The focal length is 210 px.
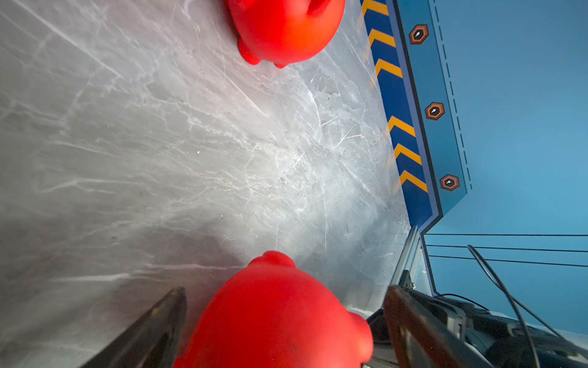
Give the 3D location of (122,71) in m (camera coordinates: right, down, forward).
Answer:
(-0.108, -0.067, 0.135)

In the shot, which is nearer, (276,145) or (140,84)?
(140,84)

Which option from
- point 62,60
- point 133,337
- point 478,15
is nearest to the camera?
point 133,337

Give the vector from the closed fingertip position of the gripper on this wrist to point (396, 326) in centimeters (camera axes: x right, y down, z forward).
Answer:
(4.7, 0.8, -0.6)

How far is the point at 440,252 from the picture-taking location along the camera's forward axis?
0.664m

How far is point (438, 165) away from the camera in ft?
1.992

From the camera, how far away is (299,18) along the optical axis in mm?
164

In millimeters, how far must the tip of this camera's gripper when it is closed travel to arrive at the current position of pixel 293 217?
146

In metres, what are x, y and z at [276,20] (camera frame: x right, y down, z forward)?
(-0.009, -0.120, 0.164)

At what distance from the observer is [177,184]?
0.151m

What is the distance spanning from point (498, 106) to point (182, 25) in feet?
2.274

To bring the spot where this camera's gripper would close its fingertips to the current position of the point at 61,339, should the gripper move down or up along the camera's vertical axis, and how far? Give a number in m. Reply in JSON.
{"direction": "down", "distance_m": 0.023}

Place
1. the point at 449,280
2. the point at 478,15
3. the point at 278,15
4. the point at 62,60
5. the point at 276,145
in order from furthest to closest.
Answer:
the point at 449,280, the point at 478,15, the point at 276,145, the point at 278,15, the point at 62,60

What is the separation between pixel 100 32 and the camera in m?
0.129

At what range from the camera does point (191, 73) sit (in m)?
0.170

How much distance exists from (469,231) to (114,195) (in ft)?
2.665

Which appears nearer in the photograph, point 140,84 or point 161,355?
point 161,355

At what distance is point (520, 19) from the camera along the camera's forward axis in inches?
17.76

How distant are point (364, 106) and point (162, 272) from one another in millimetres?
469

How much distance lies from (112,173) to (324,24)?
193 mm

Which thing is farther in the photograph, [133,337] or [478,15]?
[478,15]

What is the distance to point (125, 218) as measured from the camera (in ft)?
0.413

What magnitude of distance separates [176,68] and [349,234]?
30.6 centimetres

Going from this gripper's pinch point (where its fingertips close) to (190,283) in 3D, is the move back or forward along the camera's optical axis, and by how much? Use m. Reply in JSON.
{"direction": "forward", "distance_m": 0.053}

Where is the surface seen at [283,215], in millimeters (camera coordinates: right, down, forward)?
(-5, 36, 227)

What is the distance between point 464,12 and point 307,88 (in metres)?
0.513

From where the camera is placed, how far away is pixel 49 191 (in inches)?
4.13
